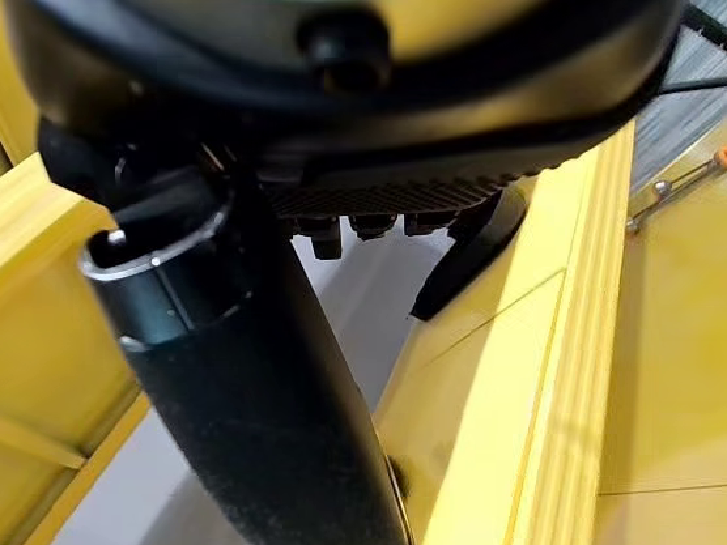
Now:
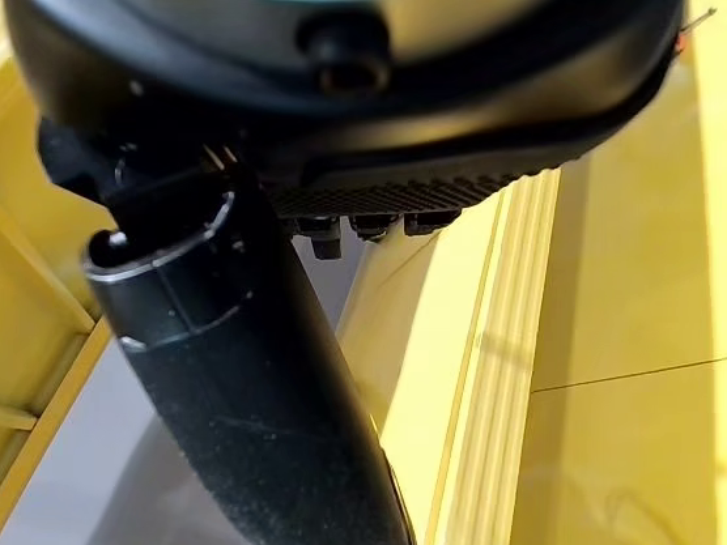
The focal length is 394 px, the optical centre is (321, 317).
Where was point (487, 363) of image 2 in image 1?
[551, 449]
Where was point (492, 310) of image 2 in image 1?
[555, 393]
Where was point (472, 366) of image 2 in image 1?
[535, 450]
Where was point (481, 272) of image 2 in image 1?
[543, 354]
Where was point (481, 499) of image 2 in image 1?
out of view
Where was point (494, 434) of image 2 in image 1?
[560, 528]
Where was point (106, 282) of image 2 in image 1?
on the gripper
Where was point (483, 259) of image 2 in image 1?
[544, 341]
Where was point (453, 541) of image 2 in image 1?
out of view
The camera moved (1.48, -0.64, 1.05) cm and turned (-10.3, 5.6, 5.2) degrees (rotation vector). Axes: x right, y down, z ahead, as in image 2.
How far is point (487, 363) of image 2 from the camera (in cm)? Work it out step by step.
In image 1: (551, 449)
Lens distortion: small
Corrected for the turn = (551, 449) rotated by (10.3, -5.6, -5.2) degrees = (502, 352)
Parallax in x = 502 - 487 = 15 px
Pixels from centre = 502 - 321 = 181 px
Depth = (focal length · move right - pixels from centre · move ahead) / parallax = (394 · 1.48 - 181 · 1.05) / 15 = (583.12 - 190.05) / 15 = 393.07 / 15 = 26.2 cm
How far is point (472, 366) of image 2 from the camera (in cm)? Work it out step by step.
In image 1: (535, 450)
Lens distortion: small
Corrected for the turn = (535, 450) rotated by (10.3, -5.6, -5.2) degrees = (488, 354)
Parallax in x = 488 - 472 = 16 px
Pixels from centre = 488 - 321 = 167 px
Depth = (focal length · move right - pixels from centre · move ahead) / parallax = (394 · 1.48 - 167 · 1.05) / 16 = (583.12 - 175.35) / 16 = 407.77 / 16 = 25.5 cm
